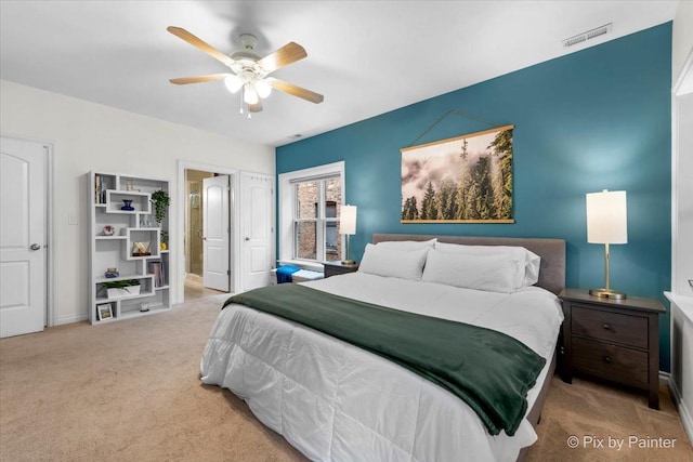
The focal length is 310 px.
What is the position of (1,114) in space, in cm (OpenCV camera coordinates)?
(-355, -120, 314)

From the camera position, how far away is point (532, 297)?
2209 millimetres

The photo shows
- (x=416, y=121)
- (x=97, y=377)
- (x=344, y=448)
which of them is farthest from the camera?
(x=416, y=121)

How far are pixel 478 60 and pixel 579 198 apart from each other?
4.84ft

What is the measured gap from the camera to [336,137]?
459 centimetres

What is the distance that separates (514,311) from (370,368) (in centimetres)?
108

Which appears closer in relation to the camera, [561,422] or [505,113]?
[561,422]

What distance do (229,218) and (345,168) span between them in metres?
2.26

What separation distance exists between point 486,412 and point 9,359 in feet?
12.2

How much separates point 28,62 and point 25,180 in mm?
1225

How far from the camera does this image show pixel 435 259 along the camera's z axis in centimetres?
287

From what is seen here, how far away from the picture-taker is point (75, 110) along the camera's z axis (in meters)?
3.57

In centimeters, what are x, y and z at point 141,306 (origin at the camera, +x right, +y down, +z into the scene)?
(-272, 101, 406)

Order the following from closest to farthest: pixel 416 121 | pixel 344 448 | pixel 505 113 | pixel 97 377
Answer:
pixel 344 448 < pixel 97 377 < pixel 505 113 < pixel 416 121

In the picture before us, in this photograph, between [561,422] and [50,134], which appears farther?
[50,134]

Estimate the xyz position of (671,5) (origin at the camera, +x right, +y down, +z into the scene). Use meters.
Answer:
(2.17, -1.50, 2.04)

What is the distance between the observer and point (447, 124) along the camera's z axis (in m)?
3.38

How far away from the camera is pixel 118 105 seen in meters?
3.75

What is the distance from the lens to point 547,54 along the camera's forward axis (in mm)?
2604

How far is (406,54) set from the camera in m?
2.61

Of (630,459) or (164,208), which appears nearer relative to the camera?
(630,459)

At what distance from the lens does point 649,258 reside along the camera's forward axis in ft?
7.46

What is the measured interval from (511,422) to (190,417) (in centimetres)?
176
